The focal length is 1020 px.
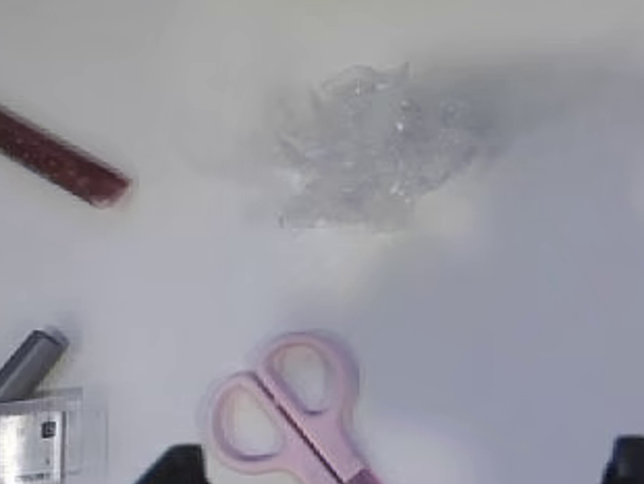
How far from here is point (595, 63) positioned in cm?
36.1

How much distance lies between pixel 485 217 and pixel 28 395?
0.566ft

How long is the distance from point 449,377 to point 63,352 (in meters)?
0.14

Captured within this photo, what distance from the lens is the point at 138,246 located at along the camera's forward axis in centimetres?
37.9

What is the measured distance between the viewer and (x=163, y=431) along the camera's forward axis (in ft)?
1.18

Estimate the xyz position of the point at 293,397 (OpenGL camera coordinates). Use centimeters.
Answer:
(-0.9, -5.3, -35.0)

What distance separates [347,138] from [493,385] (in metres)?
0.10

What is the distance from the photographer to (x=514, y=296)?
344 millimetres

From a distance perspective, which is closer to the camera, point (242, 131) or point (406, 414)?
point (406, 414)

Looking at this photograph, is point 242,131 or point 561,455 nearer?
point 561,455

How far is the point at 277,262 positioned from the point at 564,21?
0.447ft

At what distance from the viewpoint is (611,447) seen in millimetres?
324

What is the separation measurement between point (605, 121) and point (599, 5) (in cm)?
4.5

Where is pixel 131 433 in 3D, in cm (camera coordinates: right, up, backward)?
(-6.5, -6.6, -36.0)

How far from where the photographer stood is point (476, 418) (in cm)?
33.6

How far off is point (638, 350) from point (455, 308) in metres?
0.06

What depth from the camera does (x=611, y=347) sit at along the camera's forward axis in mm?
332

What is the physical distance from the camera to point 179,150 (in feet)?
1.27

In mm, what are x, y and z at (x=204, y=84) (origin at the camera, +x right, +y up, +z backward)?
(-44, 60, -391)

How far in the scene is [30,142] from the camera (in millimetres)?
387

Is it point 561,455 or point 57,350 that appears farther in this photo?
point 57,350
